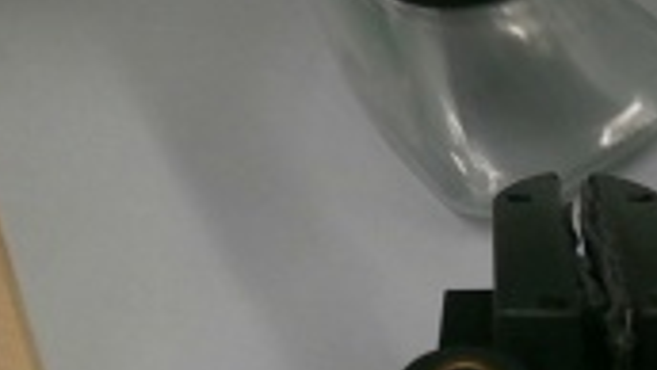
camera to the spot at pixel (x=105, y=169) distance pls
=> 8.2 inches
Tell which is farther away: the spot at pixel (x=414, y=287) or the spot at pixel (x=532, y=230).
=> the spot at pixel (x=414, y=287)
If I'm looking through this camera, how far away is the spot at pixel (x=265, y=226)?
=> 7.4 inches
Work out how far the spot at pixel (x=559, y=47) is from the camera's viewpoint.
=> 7.5 inches
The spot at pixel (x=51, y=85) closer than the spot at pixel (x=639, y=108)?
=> no
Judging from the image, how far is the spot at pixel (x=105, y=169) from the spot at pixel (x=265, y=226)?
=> 1.8 inches
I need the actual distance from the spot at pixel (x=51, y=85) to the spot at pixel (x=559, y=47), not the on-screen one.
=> 5.0 inches
